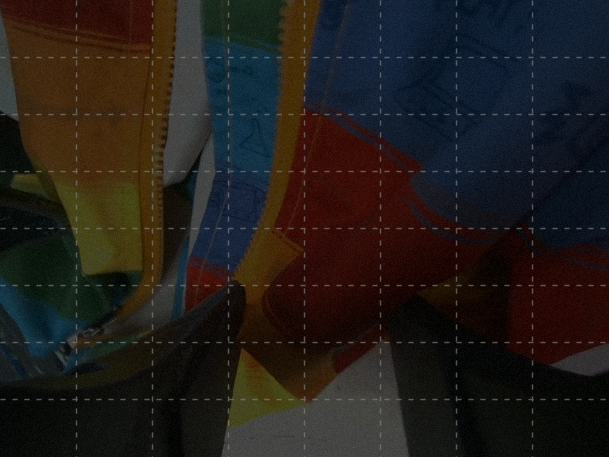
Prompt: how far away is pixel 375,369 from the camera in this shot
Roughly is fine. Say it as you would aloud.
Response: One hundred seventy-nine millimetres

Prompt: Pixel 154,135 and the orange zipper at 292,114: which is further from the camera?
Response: Pixel 154,135

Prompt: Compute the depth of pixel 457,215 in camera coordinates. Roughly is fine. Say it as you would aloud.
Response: Ninety-three millimetres

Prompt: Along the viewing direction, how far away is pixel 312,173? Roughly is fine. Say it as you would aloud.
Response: One hundred nineteen millimetres

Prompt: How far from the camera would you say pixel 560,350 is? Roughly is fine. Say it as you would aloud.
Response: One hundred eighteen millimetres

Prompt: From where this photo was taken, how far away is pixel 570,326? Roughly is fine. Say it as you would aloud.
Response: One hundred fifteen millimetres

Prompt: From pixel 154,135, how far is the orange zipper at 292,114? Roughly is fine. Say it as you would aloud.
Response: Seventy-seven millimetres

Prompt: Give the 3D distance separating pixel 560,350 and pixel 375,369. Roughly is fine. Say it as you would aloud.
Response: Eighty millimetres

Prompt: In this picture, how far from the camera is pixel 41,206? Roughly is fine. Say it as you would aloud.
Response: One hundred ninety-nine millimetres

